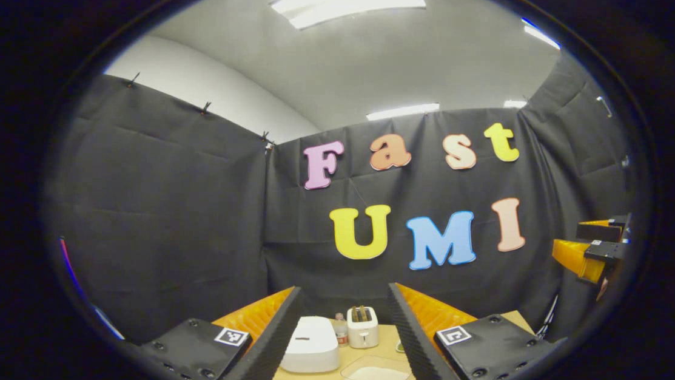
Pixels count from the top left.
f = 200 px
farther-by the surface at (415, 101) vs the surface at (454, 227) (inches): 73.0
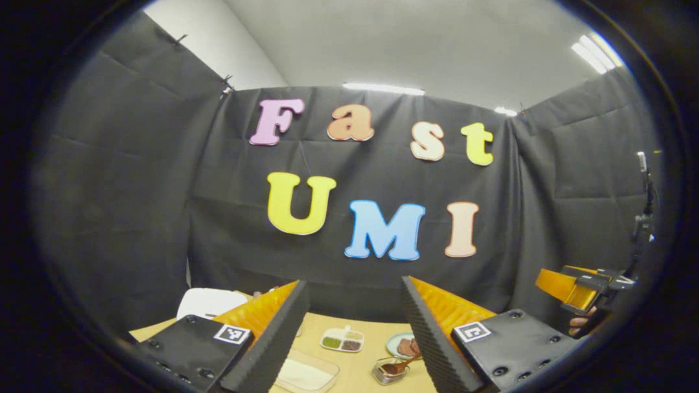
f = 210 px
farther-by the surface at (200, 263) vs the surface at (441, 302) (inches): 23.8
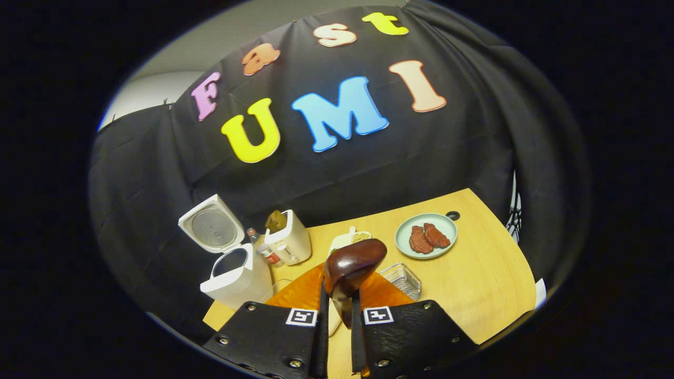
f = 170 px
farther-by the surface at (295, 166) vs the plate located at (427, 234) (inches): 12.1
